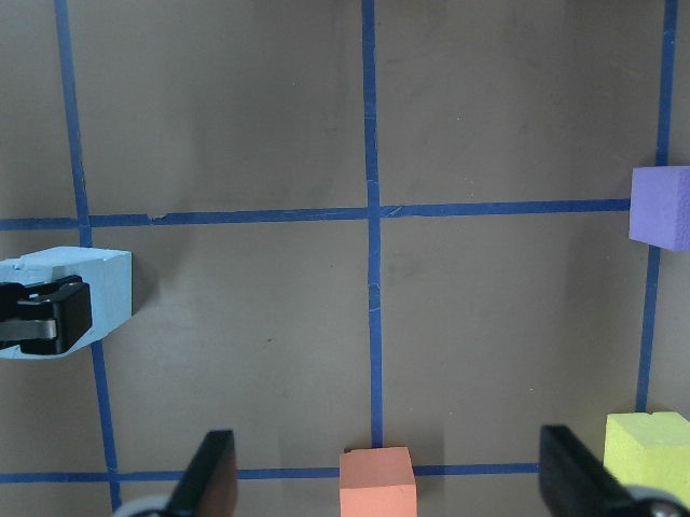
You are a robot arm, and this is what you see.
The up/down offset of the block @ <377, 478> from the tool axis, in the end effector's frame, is 14.7 centimeters down.
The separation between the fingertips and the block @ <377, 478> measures 27.4 centimeters.
